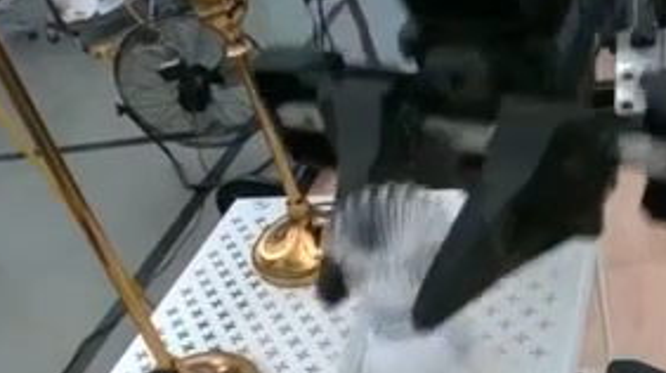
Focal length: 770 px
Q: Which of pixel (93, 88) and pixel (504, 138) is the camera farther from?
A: Pixel (93, 88).
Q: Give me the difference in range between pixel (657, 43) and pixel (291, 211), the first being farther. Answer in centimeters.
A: About 34.2 centimeters.
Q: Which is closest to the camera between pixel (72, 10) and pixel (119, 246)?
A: Pixel (119, 246).
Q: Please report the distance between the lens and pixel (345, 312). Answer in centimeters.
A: About 35.7 centimeters.
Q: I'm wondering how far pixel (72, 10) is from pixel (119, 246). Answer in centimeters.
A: About 255.3 centimeters.
